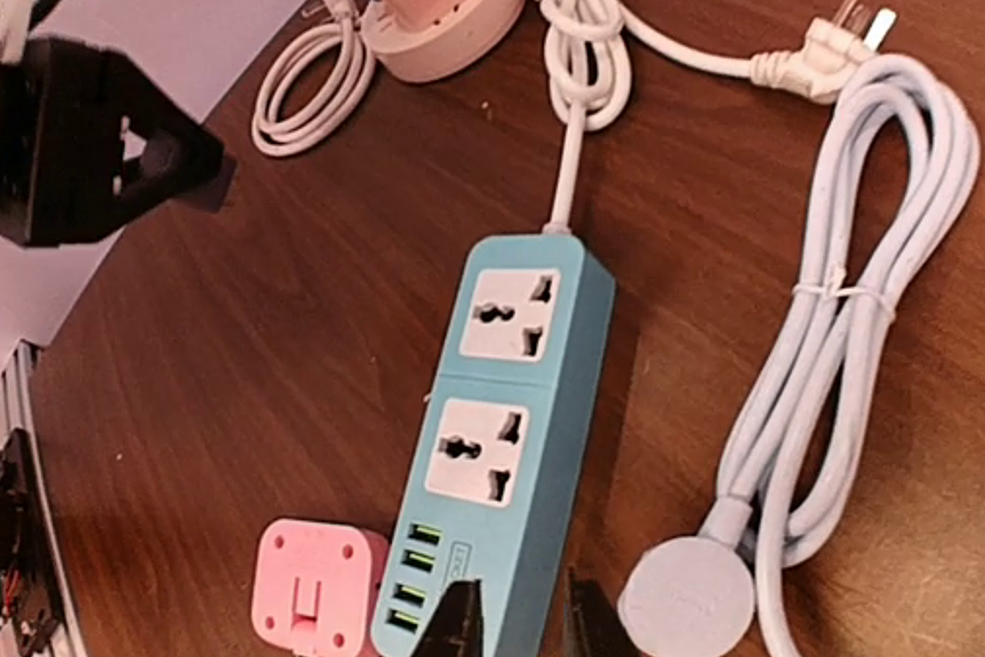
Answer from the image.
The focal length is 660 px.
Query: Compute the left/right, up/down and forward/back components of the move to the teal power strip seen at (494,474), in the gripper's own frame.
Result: 0.007 meters to the left, then 0.061 meters down, then 0.099 meters forward
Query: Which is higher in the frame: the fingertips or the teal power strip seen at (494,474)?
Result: the teal power strip seen at (494,474)
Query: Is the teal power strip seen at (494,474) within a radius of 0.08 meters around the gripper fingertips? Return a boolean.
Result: false
